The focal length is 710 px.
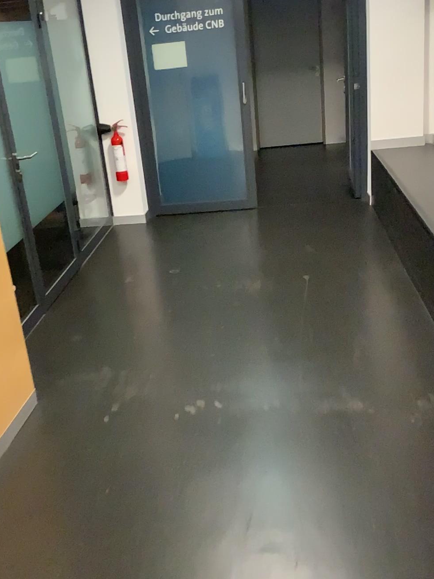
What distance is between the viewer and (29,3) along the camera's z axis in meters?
4.53

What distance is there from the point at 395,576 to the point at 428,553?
0.16m

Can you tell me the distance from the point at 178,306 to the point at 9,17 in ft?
6.66

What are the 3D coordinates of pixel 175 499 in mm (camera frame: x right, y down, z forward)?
(-150, 761, 2558)

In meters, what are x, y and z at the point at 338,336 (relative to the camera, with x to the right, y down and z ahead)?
(0.65, 0.25, 3.79)

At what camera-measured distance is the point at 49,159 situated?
15.9ft

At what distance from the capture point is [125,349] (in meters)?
3.93

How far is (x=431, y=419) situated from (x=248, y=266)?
2.25 m

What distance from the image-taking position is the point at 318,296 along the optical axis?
434 centimetres

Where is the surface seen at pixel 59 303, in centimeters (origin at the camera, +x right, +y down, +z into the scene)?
(-105, 9, 470)

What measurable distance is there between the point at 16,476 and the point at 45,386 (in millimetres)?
847

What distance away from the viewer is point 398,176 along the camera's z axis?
483cm

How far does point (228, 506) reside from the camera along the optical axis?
2.49 m

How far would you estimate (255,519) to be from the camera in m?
2.40

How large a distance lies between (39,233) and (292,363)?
1.99 m

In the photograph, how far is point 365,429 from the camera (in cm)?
293

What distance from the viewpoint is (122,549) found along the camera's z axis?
2.30 meters
